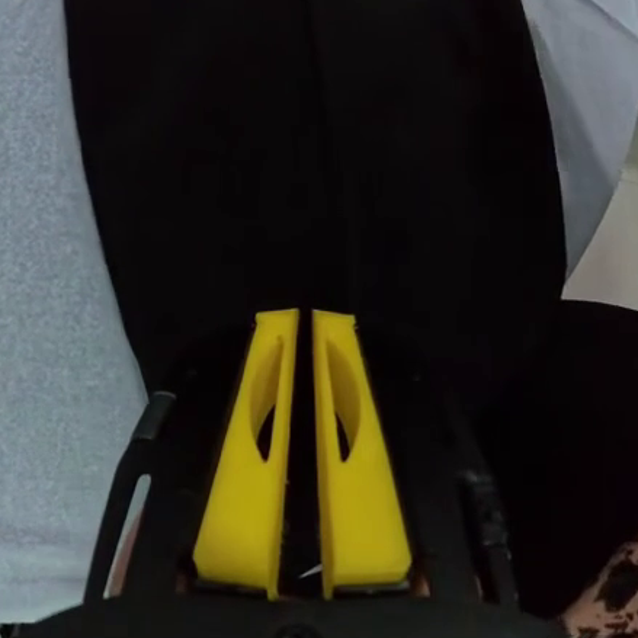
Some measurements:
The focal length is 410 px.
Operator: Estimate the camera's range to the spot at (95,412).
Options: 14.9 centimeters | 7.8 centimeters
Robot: 14.9 centimeters
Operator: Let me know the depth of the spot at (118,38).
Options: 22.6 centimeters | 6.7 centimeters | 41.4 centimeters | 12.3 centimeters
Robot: 12.3 centimeters
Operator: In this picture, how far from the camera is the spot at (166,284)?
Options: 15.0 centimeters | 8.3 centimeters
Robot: 15.0 centimeters
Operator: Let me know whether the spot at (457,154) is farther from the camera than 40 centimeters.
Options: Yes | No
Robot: No
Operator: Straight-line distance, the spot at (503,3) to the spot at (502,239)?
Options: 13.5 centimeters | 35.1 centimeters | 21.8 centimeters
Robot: 13.5 centimeters
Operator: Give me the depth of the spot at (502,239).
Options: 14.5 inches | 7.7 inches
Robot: 7.7 inches
